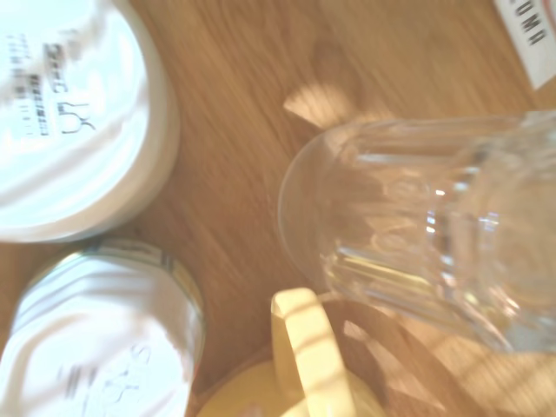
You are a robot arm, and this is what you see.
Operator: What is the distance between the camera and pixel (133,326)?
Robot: The camera is 6.4 inches from pixel (133,326).
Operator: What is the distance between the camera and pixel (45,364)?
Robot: The camera is 6.1 inches from pixel (45,364).
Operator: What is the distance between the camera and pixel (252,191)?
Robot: The camera is 9.5 inches from pixel (252,191).
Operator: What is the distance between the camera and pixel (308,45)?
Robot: The camera is 9.4 inches from pixel (308,45).
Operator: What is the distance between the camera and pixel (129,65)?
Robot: The camera is 5.8 inches from pixel (129,65).
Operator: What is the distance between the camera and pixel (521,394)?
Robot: The camera is 11.7 inches from pixel (521,394).
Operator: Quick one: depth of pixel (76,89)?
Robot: 5.7 inches from the camera.
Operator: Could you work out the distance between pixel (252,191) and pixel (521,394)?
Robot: Approximately 7.7 inches.
